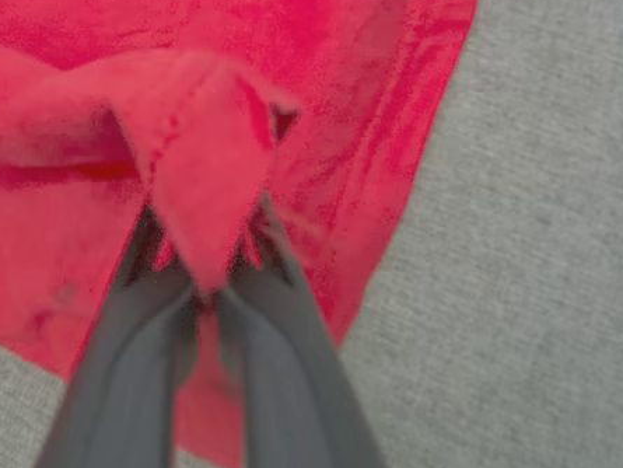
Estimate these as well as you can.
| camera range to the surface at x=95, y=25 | 191 millimetres. |
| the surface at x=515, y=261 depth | 186 millimetres. |
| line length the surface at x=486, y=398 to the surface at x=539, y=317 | 25 millimetres. |
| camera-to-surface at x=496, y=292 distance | 183 millimetres. |
